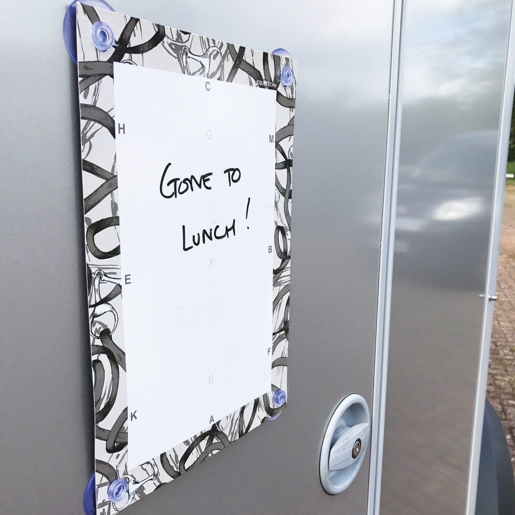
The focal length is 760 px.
How far into the scene is the door handle, counting from the camera? Answer: The camera depth at the door handle is 34.8 in.
